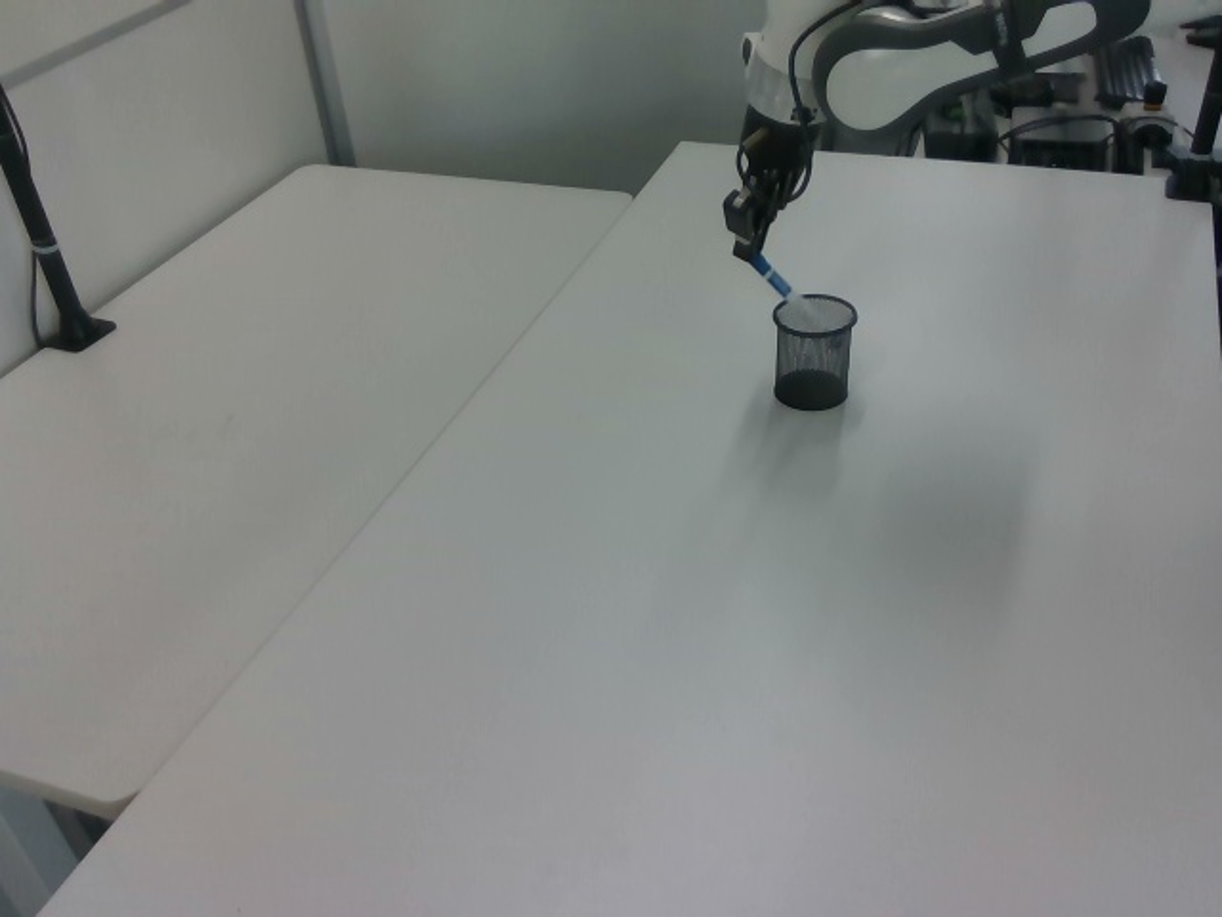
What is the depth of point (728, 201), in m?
1.16
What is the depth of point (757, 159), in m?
1.14
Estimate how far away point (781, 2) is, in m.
1.03
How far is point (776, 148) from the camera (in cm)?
112.3
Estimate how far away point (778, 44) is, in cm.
105.4
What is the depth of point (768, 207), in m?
1.19
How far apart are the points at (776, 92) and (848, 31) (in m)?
0.14
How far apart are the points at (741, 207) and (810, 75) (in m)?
0.15
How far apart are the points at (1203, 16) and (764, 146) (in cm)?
39.0
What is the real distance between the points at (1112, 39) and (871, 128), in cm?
18.9
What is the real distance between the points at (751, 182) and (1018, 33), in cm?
32.5
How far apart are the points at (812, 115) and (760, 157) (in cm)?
6.8
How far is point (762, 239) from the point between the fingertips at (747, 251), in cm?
2.0
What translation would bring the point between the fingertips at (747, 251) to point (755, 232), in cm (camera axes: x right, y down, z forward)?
0.2, -1.1, -5.2
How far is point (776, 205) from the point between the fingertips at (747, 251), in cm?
6.4
